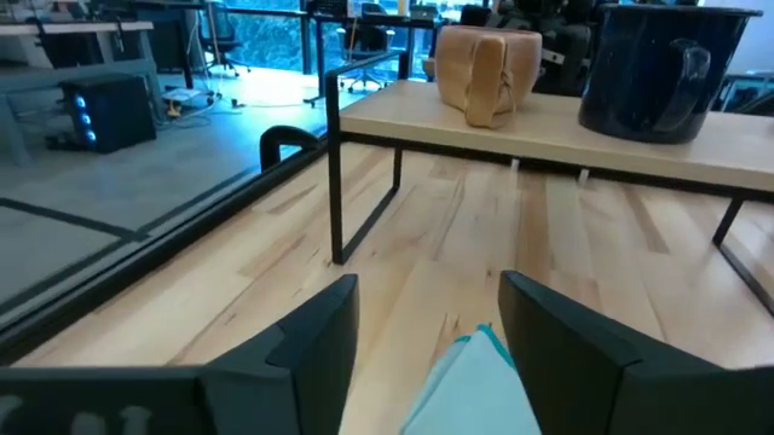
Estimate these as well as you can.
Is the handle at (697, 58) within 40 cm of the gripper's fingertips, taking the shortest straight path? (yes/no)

Yes

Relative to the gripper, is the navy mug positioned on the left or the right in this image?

Right

